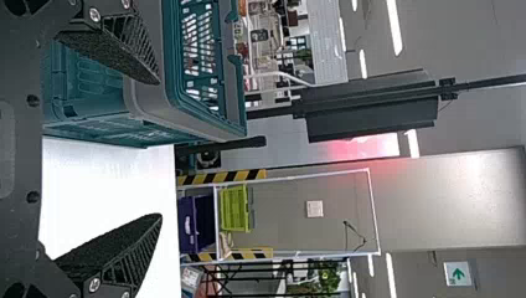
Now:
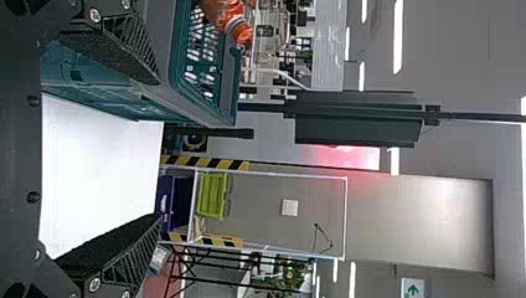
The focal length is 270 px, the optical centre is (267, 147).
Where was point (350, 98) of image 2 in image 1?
[358, 87]
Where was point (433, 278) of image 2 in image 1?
[478, 259]
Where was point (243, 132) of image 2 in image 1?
[255, 140]
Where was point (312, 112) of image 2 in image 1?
[321, 108]
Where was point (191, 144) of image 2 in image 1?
[205, 161]
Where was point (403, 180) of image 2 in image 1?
[427, 161]
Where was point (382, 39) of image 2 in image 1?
[377, 23]
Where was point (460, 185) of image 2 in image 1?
[489, 157]
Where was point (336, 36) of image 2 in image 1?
[332, 29]
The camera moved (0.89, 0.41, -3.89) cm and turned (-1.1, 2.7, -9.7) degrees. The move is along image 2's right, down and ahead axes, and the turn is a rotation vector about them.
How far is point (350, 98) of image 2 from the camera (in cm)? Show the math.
Same point in image 1: (358, 87)
Lens distortion: small
With the camera's turn undone = (358, 87) rotated by (1.1, -2.7, 9.7) degrees = (353, 98)
Shift in x = 353 - 350 = 3 px, too small to triangulate
Depth ≈ 157.6 cm
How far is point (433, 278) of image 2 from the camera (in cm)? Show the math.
Same point in image 1: (478, 259)
Lens distortion: small
With the camera's turn undone = (478, 259) rotated by (1.1, -2.7, 9.7) degrees = (436, 281)
Shift in x = 436 - 433 = 3 px, too small to triangulate
Depth ≈ 270.8 cm
